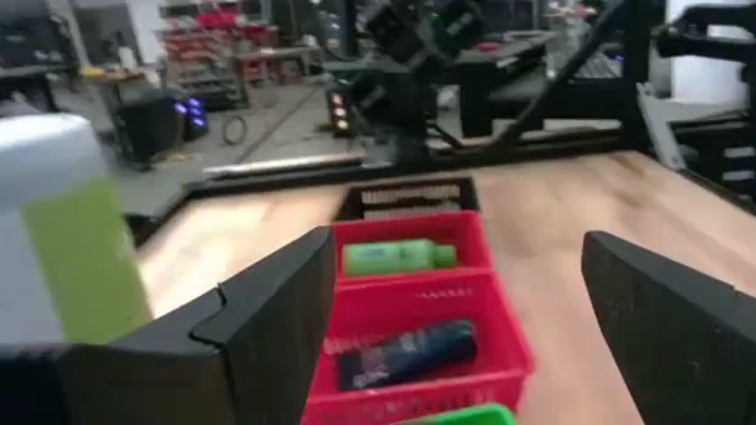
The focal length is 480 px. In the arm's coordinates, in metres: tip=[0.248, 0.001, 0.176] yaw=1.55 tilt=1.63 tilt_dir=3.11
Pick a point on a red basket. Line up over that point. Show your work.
Red basket: at (378, 309)
Where the gripper would land: below the image
Error right in the image ≈ -0.053 m
Error up in the image ≈ 0.197 m
Image right, in the arm's axes = (cos(yaw), sin(yaw)) = (cos(1.55), sin(1.55)) = (0.021, 1.000)
Image up, in the arm's axes = (-sin(yaw), cos(yaw)) = (-1.000, 0.021)
Move = error right × image right + error up × image up = -0.053 × (0.021, 1.000) + 0.197 × (-1.000, 0.021) = (-0.198, -0.049) m
Goal = tip + move = (0.248, 0.001) + (-0.198, -0.049) = (0.050, -0.048) m
Distance to move = √((-0.198)² + (-0.049)²) = 0.204 m
Lined up before moving (within 0.02 m)? 0.204 ≥ 0.02, so no
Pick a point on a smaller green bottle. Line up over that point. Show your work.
Smaller green bottle: at (405, 255)
Where the gripper would land: below the image
Error right in the image ≈ -0.032 m
Error up in the image ≈ 0.226 m
Image right, in the arm's axes = (cos(yaw), sin(yaw)) = (cos(1.55), sin(1.55)) = (0.021, 1.000)
Image up, in the arm's axes = (-sin(yaw), cos(yaw)) = (-1.000, 0.021)
Move = error right × image right + error up × image up = -0.032 × (0.021, 1.000) + 0.226 × (-1.000, 0.021) = (-0.227, -0.027) m
Goal = tip + move = (0.248, 0.001) + (-0.227, -0.027) = (0.021, -0.026) m
Distance to move = √((-0.227)² + (-0.027)²) = 0.229 m
Lined up before moving (within 0.02 m)? 0.229 ≥ 0.02, so no
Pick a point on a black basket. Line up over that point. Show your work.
Black basket: at (375, 202)
Where the gripper would land: below the image
Error right in the image ≈ -0.070 m
Error up in the image ≈ 0.388 m
Image right, in the arm's axes = (cos(yaw), sin(yaw)) = (cos(1.55), sin(1.55)) = (0.021, 1.000)
Image up, in the arm's axes = (-sin(yaw), cos(yaw)) = (-1.000, 0.021)
Move = error right × image right + error up × image up = -0.070 × (0.021, 1.000) + 0.388 × (-1.000, 0.021) = (-0.389, -0.062) m
Goal = tip + move = (0.248, 0.001) + (-0.389, -0.062) = (-0.141, -0.061) m
Distance to move = √((-0.389)² + (-0.062)²) = 0.394 m
Lined up before moving (within 0.02 m)? 0.394 ≥ 0.02, so no
